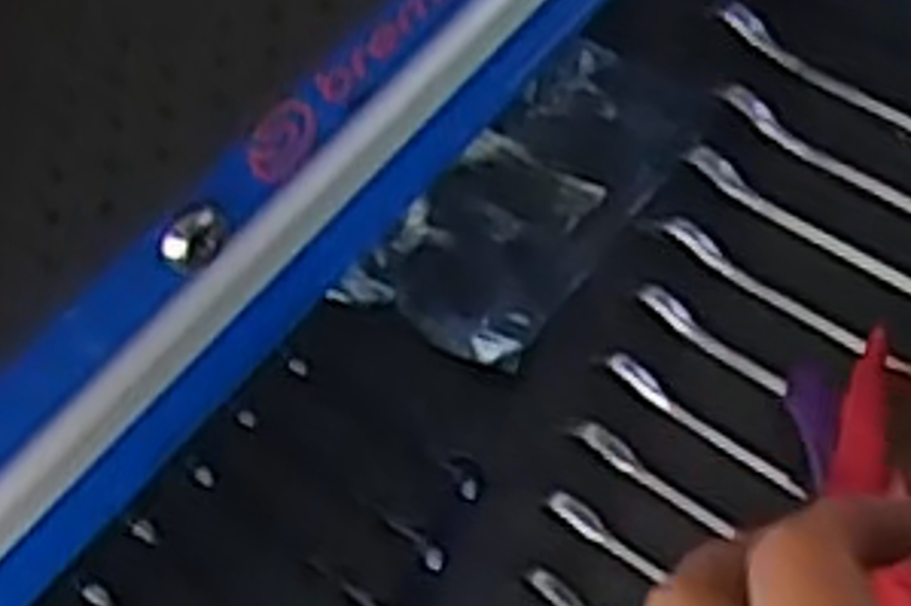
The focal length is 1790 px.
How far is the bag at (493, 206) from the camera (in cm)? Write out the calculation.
Edge pixels: (651, 67), (418, 337)
True size ≈ 13.4 cm
Size in pixels = √((651 − 418)² + (337 − 67)²) = 357 px
Depth = focal length × true size / size in pixels = 1790 × 13.4 / 357 = 67.2 cm
